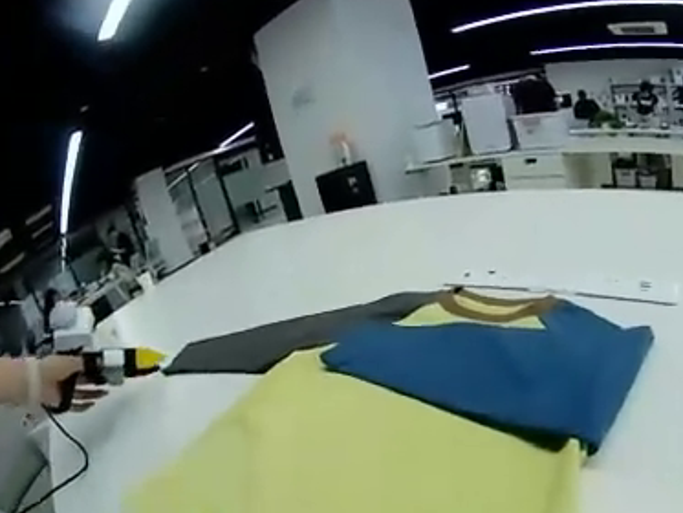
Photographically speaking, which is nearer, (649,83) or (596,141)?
(596,141)

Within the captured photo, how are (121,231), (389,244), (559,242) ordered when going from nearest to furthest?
(559,242)
(389,244)
(121,231)

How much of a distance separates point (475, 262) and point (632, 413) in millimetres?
353

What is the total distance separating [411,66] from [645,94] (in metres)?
3.70

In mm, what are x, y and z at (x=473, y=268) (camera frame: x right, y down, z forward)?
(179, 14, 509)

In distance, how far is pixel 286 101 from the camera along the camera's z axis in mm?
3241

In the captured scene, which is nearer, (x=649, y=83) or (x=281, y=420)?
(x=281, y=420)

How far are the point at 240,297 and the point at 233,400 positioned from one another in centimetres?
40.8

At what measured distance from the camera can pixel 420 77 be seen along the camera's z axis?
10.700ft

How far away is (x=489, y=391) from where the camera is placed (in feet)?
0.83

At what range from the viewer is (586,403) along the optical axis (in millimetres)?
202

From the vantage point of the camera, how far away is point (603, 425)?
18.1 cm

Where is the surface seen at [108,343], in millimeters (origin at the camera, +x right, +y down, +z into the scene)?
(-624, 174, 868)

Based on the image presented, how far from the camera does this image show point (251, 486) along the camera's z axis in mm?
248

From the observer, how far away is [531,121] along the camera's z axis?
2.06 metres

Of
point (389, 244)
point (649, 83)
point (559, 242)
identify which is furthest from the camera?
point (649, 83)

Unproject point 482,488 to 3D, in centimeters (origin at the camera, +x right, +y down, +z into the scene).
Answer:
(7.5, 12.8, 17.5)

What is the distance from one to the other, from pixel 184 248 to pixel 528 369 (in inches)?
236.91

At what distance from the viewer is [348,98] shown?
2.83 meters

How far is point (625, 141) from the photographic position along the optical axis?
2.05m

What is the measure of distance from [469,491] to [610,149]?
235.6 centimetres

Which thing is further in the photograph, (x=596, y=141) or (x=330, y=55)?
(x=330, y=55)

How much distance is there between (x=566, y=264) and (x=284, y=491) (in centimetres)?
41.9
